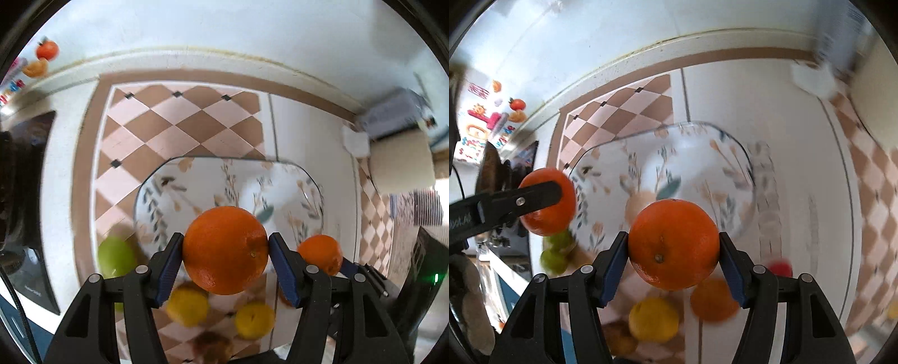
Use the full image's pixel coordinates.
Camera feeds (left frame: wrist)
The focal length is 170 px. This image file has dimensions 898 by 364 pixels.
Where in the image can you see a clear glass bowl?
(196, 179)

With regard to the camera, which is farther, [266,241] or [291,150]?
[291,150]

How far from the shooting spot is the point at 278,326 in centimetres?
24.4

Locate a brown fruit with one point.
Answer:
(213, 347)

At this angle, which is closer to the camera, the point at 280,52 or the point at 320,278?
the point at 320,278

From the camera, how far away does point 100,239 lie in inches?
7.59

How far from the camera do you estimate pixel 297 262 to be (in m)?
0.08

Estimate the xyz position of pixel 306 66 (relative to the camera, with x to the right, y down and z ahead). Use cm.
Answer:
(15.5, -24.0, 24.2)

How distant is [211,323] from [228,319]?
0.093 ft

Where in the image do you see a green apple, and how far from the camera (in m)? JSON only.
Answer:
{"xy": [117, 258], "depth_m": 0.157}

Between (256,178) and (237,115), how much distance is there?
0.11 meters

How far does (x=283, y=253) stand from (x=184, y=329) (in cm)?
24.5

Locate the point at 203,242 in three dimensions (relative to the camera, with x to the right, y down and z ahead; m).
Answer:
(-0.014, 0.032, 0.101)

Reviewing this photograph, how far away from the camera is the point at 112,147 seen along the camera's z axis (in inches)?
8.24

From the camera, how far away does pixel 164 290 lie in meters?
0.07

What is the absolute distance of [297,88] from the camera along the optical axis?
301 mm

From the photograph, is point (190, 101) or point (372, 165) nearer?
point (190, 101)

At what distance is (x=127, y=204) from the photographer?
209 mm

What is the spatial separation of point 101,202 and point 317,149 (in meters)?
0.38

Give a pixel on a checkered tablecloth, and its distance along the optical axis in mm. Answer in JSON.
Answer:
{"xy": [168, 123], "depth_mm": 234}

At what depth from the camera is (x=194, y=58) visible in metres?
0.22
